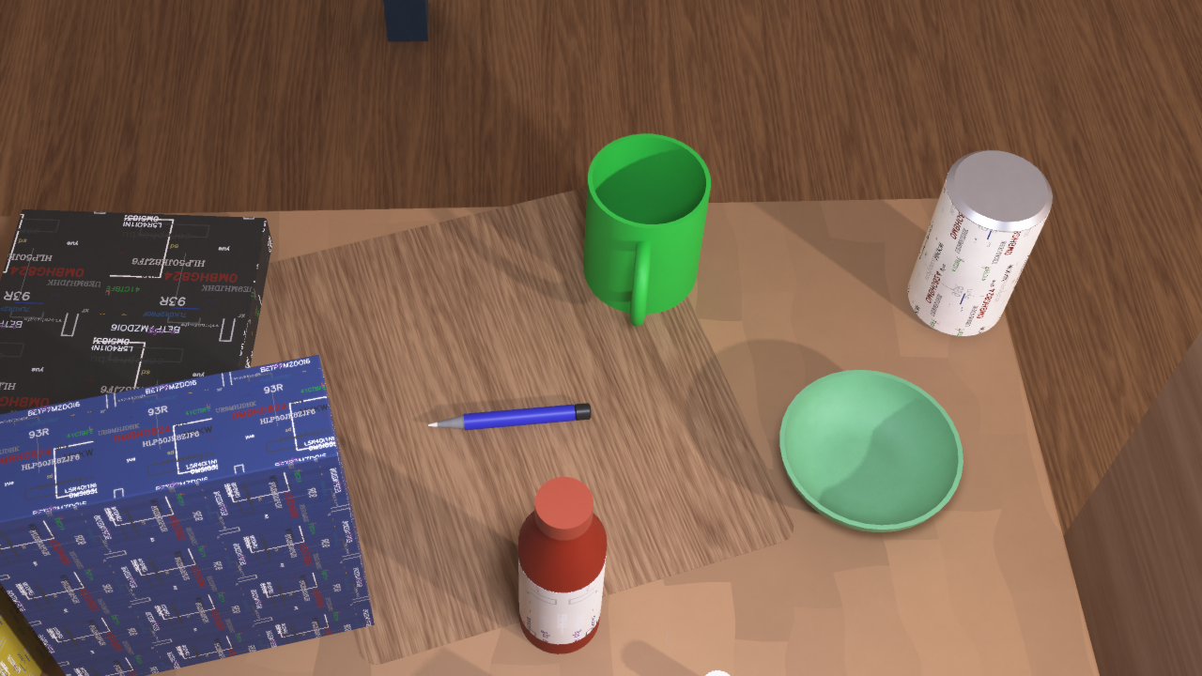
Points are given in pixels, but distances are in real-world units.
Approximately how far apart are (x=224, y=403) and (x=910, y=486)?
1.432ft

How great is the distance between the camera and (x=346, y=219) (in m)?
1.023

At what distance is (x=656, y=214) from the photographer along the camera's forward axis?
101.5 cm

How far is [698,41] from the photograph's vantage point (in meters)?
2.462

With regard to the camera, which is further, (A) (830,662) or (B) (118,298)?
(B) (118,298)

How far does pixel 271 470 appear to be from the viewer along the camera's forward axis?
684mm

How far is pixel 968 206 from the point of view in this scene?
893 mm

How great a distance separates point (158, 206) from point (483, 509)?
1.481 m

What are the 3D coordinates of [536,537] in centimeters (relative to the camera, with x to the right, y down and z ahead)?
(-3.3, 10.4, 75.8)

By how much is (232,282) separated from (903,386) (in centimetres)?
44.0

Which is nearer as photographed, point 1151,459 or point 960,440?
point 960,440

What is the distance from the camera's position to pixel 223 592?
772 millimetres

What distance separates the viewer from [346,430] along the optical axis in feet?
3.040

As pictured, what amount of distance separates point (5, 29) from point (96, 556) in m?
1.960

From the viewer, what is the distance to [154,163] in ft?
7.427

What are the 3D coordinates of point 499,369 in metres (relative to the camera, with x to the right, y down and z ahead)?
(-0.067, 0.021, 0.957)

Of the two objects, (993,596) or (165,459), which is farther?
(993,596)
